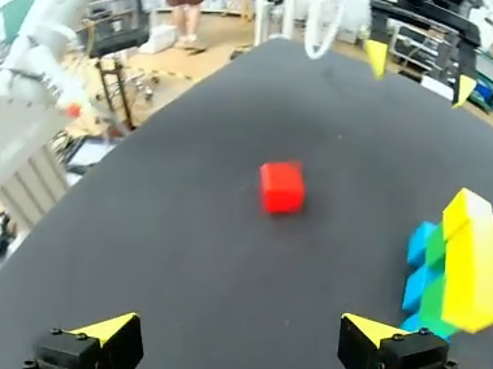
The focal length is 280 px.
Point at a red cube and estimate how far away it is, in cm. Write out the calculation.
Pixel: (281, 178)
Endpoints: (282, 163), (282, 212)
Apparent span = 212 - 163 = 49 px
Physical span ≈ 4.3 cm
Depth = focal length × physical span / apparent span = 280 × 4.3 / 49 = 24.6 cm
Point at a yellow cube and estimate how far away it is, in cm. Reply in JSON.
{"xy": [474, 290], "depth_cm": 10.9}
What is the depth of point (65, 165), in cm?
85.3
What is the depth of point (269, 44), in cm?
51.5
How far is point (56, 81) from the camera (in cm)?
33.8
